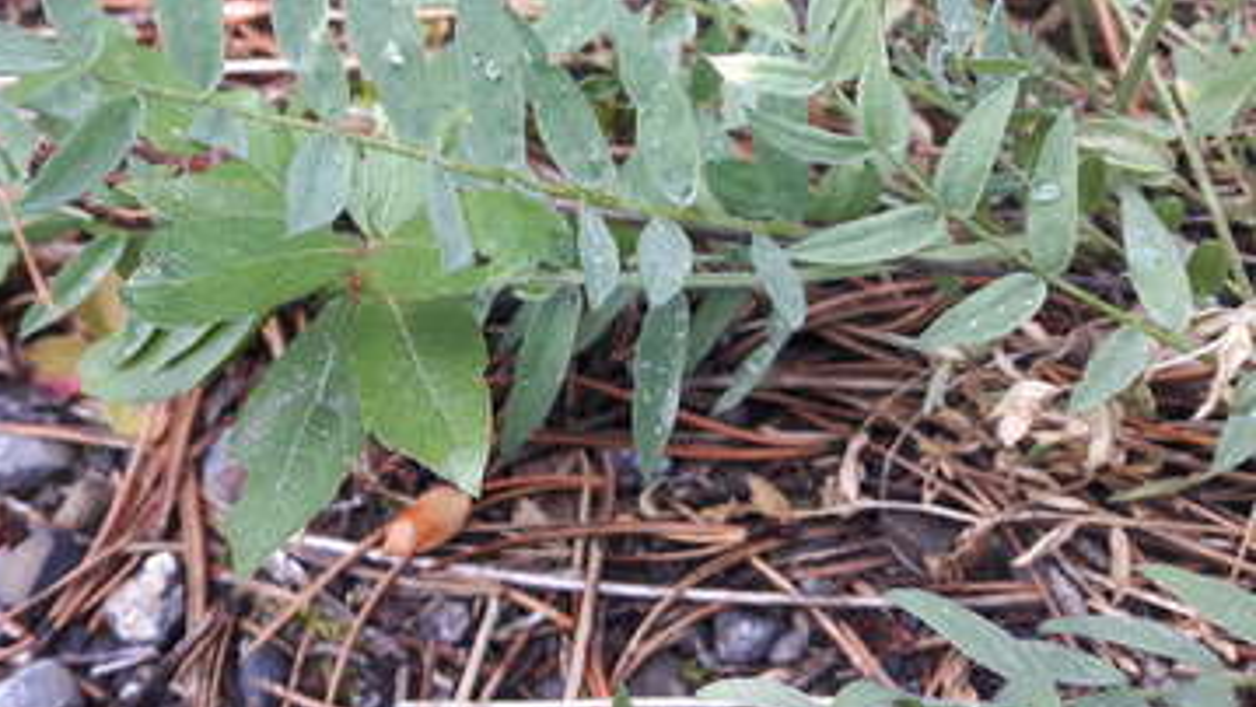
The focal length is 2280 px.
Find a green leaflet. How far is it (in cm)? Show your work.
Pixel: (295, 439)
Opposite edges: (250, 572), (341, 302)
Size in pixels = sqrt((341 - 250)^2 + (572 - 302)^2) = 285 px
True size: about 3.7 cm
Distance from the camera = focal length * true size / size in pixels = 2280 * 3.7 / 285 = 29.6 cm
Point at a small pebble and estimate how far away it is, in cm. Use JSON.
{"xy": [5, 460], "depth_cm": 34.8}
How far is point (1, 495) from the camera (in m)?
0.346
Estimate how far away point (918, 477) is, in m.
0.317
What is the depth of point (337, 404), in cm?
29.9
